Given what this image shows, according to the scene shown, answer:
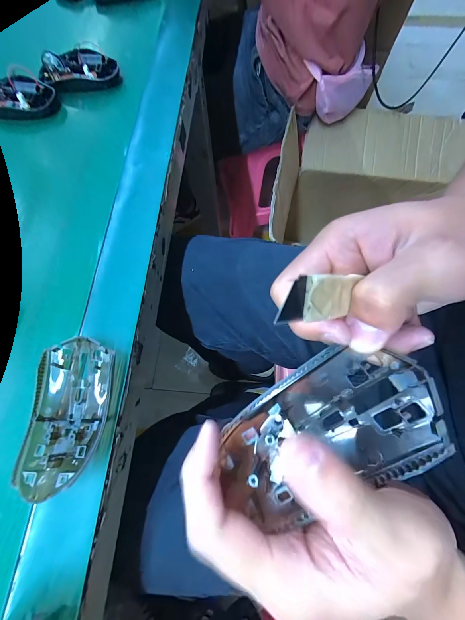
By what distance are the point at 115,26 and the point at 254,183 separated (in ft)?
1.688

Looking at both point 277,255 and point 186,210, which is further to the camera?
point 186,210

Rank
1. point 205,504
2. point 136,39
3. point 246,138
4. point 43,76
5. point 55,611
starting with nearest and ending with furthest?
1. point 205,504
2. point 55,611
3. point 43,76
4. point 136,39
5. point 246,138

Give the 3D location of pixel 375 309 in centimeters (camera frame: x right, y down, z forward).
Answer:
(5.9, 0.0, 10.3)

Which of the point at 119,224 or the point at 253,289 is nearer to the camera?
the point at 119,224

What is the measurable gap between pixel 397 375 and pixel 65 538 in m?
0.262

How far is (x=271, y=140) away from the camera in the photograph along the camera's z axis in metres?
0.639

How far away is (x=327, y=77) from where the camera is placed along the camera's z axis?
540 mm

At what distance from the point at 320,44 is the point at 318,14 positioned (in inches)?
2.65

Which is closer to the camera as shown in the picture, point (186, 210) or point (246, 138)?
point (246, 138)

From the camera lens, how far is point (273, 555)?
101 mm

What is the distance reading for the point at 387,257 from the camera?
0.121 meters

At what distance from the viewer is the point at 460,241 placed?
0.325 feet

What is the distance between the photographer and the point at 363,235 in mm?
123

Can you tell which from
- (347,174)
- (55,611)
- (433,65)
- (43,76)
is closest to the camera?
(55,611)

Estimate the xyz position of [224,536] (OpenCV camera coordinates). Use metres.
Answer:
(-0.003, 0.091, 0.100)

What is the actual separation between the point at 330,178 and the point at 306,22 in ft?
1.121

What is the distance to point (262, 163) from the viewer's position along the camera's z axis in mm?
744

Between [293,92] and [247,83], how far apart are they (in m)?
0.108

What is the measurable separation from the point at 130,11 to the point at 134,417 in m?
0.993

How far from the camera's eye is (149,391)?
35.95 inches

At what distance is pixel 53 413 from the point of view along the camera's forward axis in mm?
207

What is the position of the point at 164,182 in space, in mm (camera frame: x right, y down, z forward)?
(-78, -146, 288)
